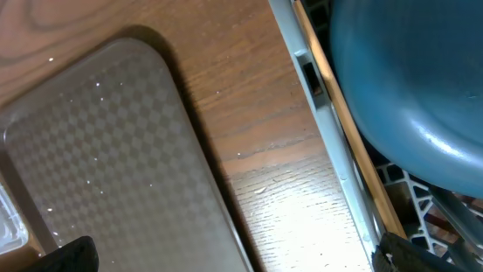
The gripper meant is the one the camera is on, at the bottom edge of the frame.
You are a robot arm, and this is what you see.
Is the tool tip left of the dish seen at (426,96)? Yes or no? yes
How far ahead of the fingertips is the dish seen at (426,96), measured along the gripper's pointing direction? 0.06 meters
